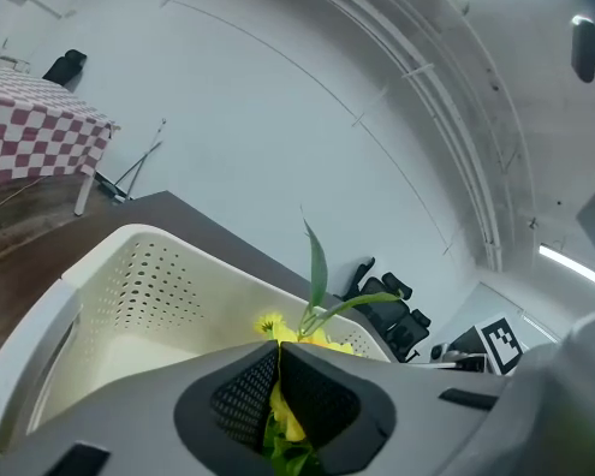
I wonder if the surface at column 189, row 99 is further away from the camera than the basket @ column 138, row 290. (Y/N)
Y

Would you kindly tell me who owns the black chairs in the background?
Sorry, the photo can't tell me that.

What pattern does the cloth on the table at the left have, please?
A red and white check.

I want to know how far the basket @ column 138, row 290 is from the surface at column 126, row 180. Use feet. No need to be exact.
roughly 7 feet

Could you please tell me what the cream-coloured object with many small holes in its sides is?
A plastic basket.

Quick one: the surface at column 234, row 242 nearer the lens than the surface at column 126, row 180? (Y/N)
Y

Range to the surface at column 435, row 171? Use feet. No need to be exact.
Estimated at 7 feet.

